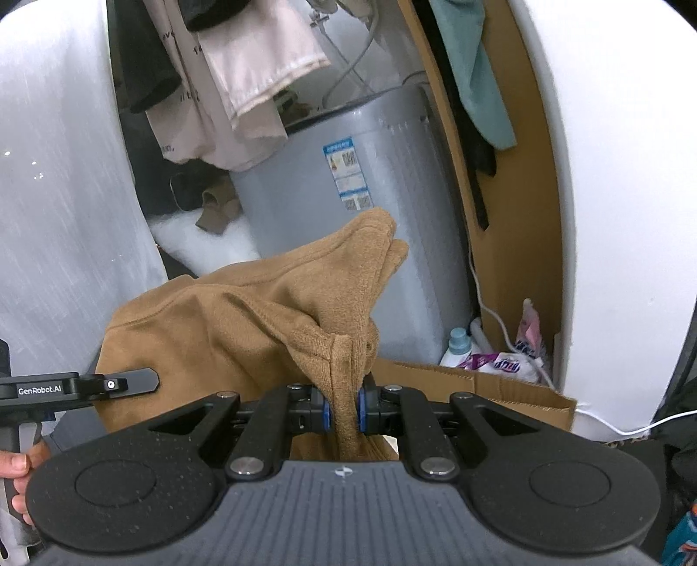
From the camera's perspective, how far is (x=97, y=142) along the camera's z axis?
73.8 cm

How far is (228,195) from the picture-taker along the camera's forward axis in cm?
84.9

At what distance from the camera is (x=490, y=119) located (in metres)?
0.57

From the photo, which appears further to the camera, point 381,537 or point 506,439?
point 506,439

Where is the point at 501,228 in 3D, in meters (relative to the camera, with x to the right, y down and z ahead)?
(0.380, -0.168, 0.733)

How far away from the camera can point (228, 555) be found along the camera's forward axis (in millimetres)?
34

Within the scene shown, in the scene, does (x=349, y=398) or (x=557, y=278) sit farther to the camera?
(x=557, y=278)

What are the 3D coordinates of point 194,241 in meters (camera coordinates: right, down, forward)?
(-0.483, -0.171, 0.925)

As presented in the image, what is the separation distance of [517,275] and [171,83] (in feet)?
3.39

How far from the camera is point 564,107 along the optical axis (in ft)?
0.98

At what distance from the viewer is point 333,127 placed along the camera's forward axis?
0.59 meters

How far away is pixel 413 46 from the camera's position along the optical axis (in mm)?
747

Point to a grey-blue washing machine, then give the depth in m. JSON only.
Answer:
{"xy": [348, 183], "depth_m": 0.638}

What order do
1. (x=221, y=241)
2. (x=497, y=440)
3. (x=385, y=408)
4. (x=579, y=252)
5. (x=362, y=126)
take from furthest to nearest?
1. (x=221, y=241)
2. (x=362, y=126)
3. (x=579, y=252)
4. (x=385, y=408)
5. (x=497, y=440)

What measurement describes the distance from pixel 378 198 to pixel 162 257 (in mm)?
819

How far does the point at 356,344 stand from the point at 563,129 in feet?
1.37

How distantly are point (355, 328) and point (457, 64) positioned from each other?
0.68 meters

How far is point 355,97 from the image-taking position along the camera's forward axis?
92.3 cm
